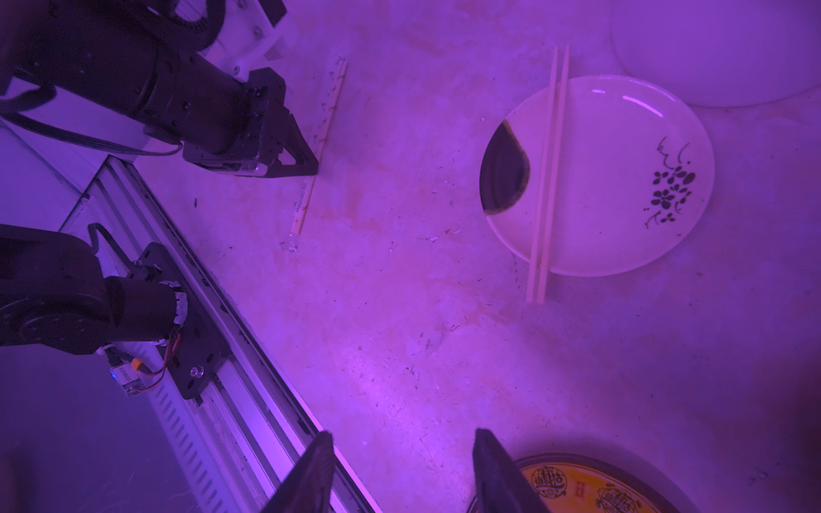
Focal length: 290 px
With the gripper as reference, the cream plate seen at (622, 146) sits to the right.
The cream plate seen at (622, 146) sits 21.8 centimeters from the camera.
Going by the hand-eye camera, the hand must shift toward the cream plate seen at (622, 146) up.
